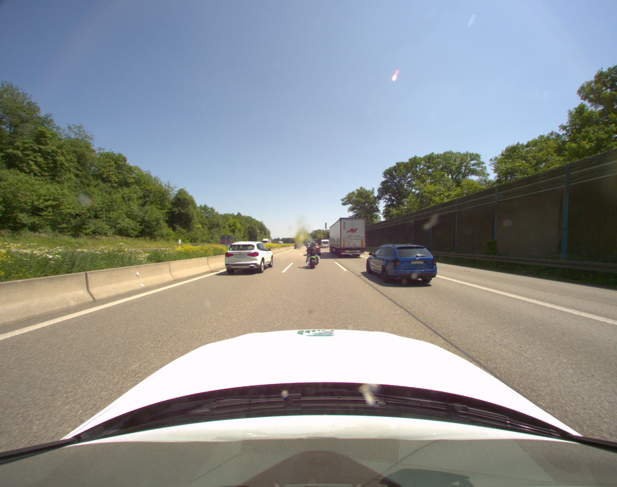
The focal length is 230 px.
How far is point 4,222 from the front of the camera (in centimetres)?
2447

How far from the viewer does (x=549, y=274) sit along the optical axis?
32.9 feet

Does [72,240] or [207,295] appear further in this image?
[72,240]

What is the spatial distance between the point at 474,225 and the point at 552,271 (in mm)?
7042

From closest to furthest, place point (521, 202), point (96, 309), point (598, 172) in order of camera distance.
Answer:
point (96, 309) < point (598, 172) < point (521, 202)

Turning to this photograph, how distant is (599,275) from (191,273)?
657 inches

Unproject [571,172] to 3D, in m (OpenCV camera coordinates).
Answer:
(11.76, -3.14, 10.50)

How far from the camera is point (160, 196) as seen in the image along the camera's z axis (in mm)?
56858

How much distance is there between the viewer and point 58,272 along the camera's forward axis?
6094mm

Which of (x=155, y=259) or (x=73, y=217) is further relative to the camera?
(x=73, y=217)

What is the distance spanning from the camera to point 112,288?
6.93 meters

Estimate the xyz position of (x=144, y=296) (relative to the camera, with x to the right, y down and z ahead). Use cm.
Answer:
(-506, 162, 693)

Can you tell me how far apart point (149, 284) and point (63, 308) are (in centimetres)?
284

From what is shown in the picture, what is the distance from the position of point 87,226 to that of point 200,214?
47208mm

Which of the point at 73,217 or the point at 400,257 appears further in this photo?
the point at 73,217

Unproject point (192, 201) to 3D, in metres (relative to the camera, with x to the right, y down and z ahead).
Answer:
(-33.38, -11.24, 63.83)

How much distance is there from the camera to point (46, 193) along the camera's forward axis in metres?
27.3

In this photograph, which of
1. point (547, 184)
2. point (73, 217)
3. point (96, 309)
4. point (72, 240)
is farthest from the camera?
point (73, 217)

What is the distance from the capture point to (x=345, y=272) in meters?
11.8

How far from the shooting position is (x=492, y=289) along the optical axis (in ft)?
23.6

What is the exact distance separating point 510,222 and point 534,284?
737 cm

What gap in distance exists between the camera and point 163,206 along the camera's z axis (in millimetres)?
63719

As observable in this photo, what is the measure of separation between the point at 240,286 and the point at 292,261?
448 inches
